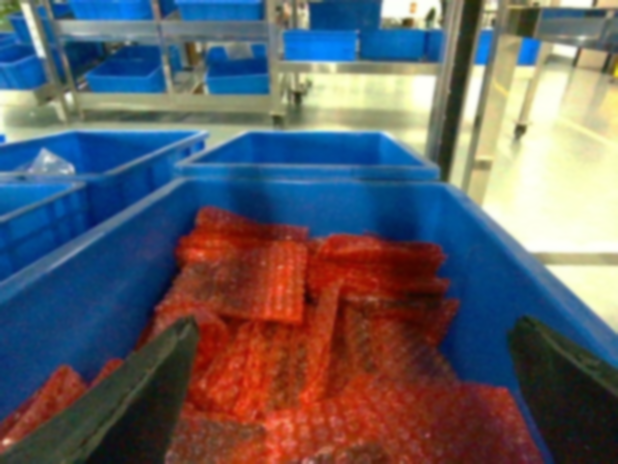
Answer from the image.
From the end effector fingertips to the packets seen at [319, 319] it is 24.4 centimetres.
